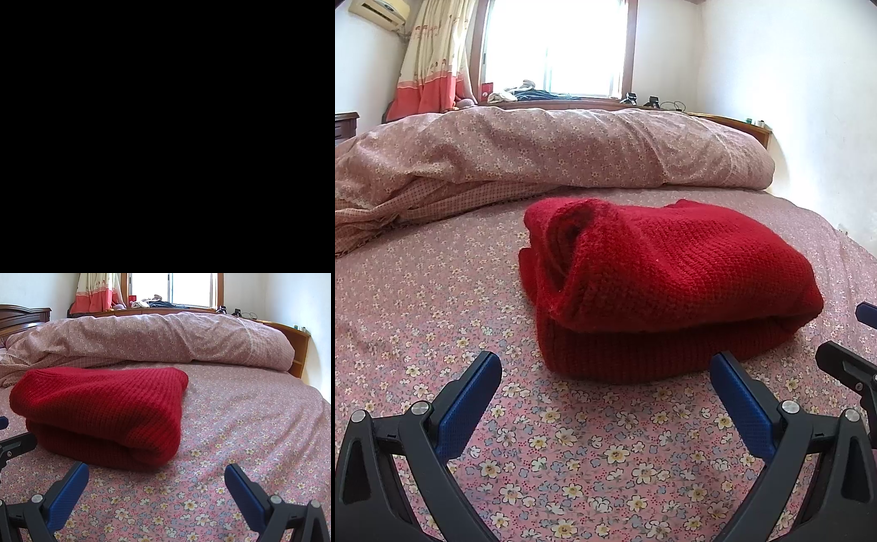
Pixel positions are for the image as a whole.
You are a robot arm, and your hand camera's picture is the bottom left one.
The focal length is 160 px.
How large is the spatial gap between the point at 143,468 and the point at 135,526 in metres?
0.061

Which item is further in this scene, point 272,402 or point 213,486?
point 272,402

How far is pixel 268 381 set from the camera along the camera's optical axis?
1.414ft

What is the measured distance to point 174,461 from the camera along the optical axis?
176mm

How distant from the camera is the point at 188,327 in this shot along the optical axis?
1.594ft

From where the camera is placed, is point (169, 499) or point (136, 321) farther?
point (136, 321)

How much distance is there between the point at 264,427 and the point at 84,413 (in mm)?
256

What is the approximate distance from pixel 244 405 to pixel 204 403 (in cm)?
8.0

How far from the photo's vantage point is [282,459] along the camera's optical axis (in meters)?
0.160

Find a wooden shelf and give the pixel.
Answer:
(296, 346)

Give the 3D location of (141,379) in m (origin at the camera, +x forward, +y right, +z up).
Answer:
(0.178, -0.027, 0.031)

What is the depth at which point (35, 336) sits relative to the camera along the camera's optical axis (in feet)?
1.486

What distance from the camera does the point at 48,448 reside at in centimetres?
17.0

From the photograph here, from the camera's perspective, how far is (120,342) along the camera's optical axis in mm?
452

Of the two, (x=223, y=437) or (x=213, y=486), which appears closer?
(x=213, y=486)

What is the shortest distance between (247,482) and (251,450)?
12.4cm

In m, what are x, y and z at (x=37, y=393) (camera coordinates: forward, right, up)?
(0.147, -0.147, 0.019)

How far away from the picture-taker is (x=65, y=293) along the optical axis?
1.691 metres
